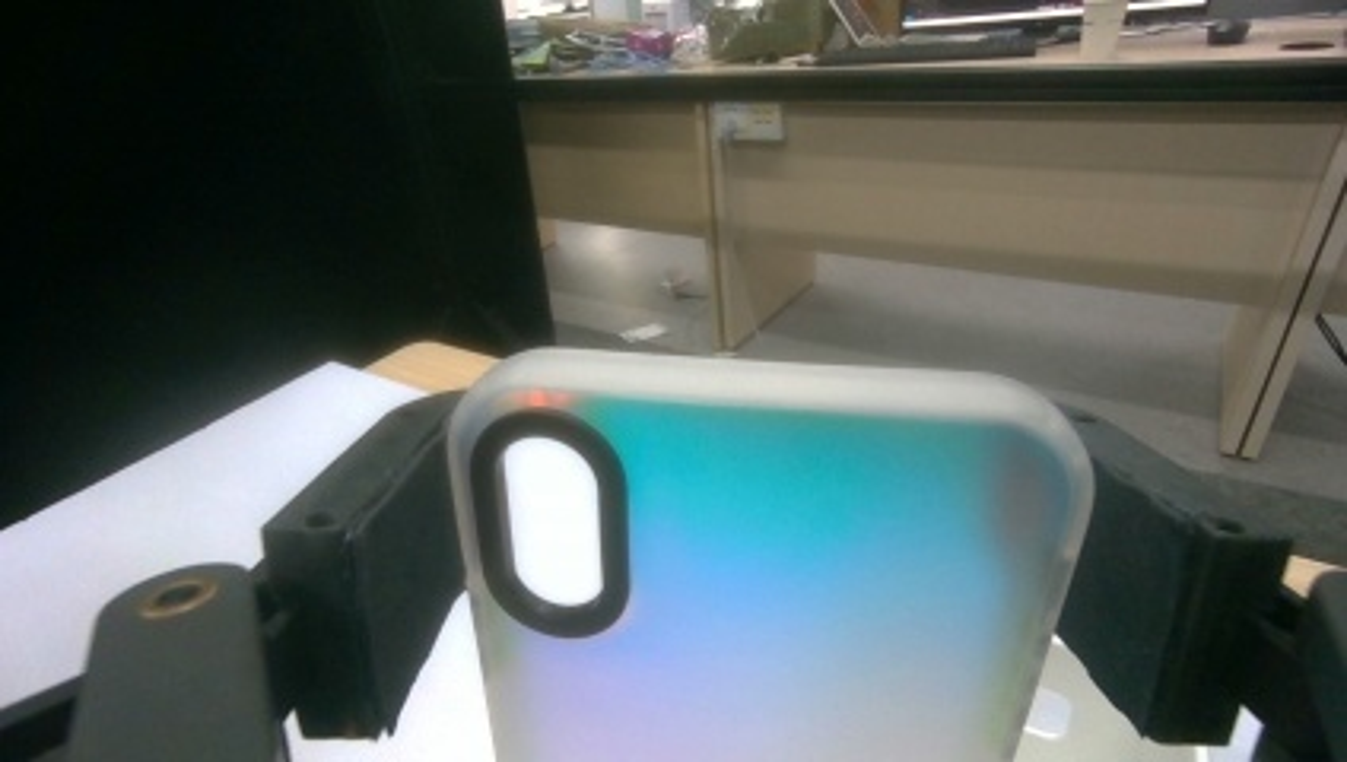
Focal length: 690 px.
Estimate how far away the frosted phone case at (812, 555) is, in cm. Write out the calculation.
Physical size ≈ 6.5 cm
Edges: (465, 555), (1075, 555)
Apparent size = 1075 − 465 = 610 px
Depth = focal length × physical size / apparent size = 690 × 6.5 / 610 = 7.4 cm
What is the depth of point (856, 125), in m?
1.502
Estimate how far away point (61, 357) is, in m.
0.906
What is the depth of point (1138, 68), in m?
1.135
